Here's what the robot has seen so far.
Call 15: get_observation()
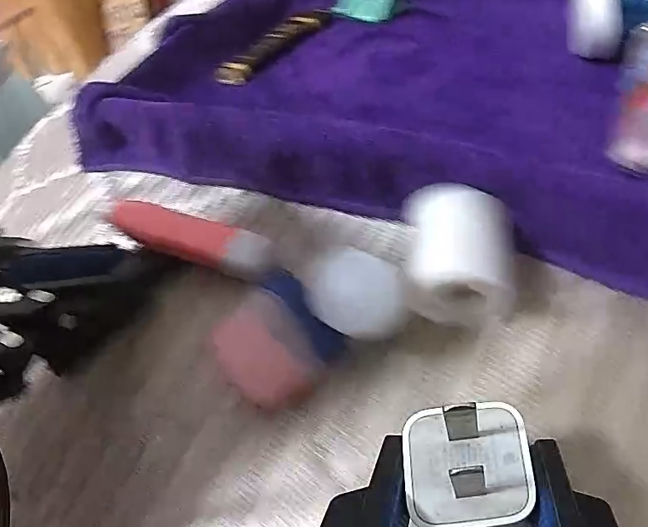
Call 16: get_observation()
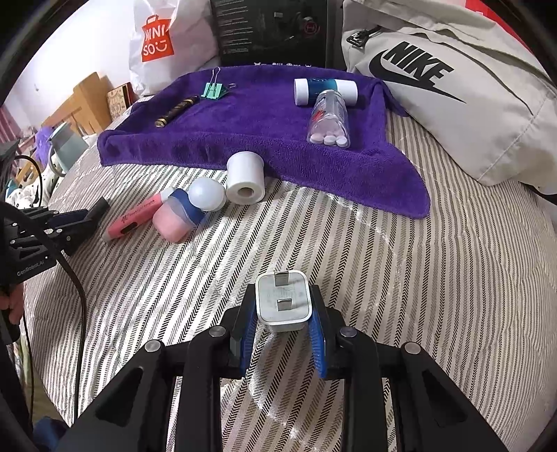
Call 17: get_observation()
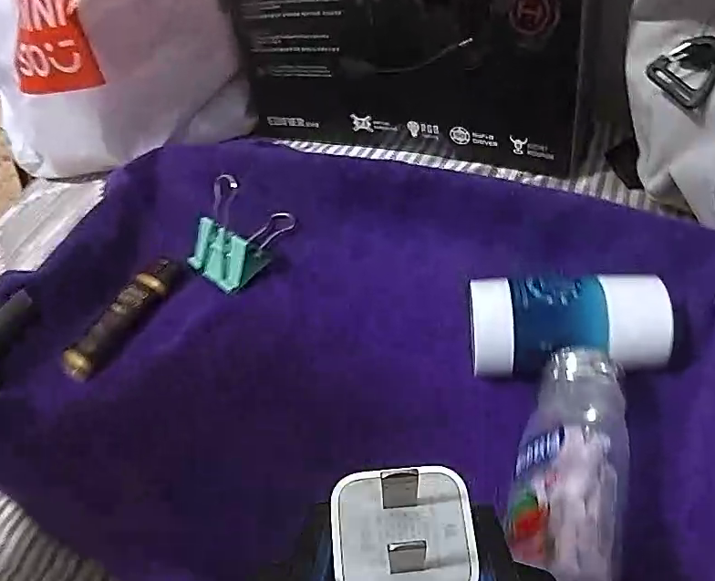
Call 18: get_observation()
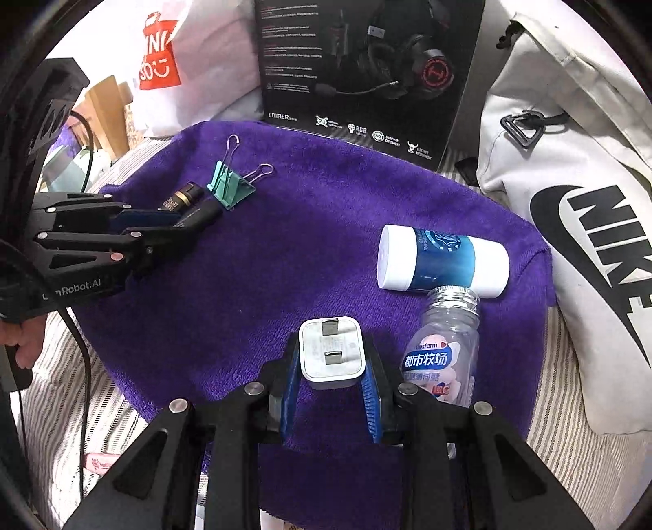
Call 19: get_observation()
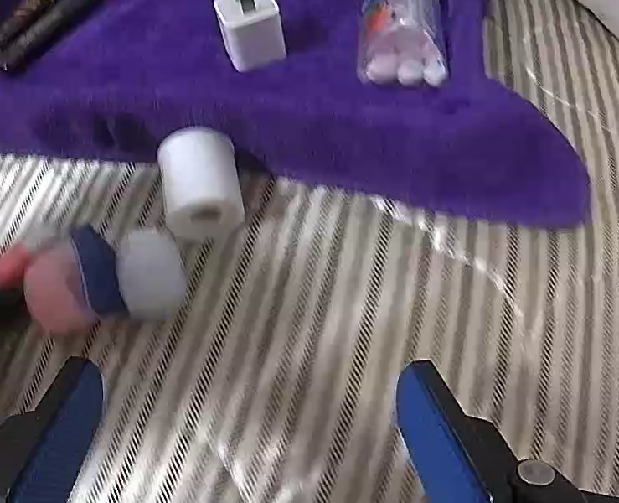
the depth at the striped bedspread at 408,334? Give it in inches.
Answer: 6.6 inches
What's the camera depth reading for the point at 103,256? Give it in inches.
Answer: 6.7 inches
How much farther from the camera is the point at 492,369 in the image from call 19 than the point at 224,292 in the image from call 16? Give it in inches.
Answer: 1.2 inches
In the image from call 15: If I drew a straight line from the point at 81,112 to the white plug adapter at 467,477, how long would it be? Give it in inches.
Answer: 11.1 inches
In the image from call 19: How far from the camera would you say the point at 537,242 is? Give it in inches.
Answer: 7.1 inches
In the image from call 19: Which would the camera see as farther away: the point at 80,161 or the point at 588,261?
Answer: the point at 80,161
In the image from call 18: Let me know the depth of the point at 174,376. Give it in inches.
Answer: 4.5 inches
